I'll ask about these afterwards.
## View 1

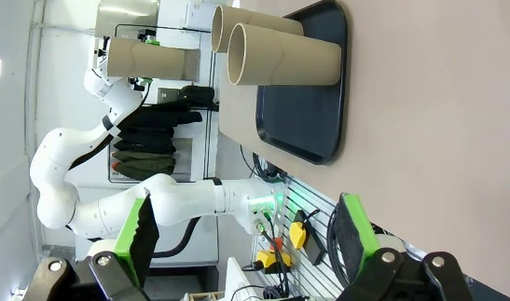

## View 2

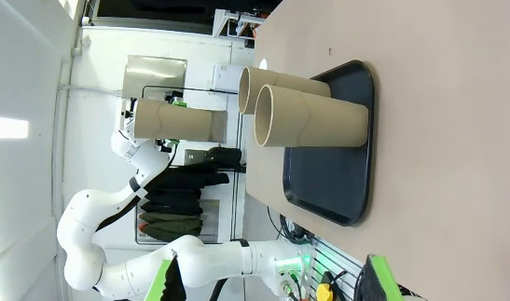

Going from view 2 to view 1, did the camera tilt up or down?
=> down
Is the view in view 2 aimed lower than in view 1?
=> no
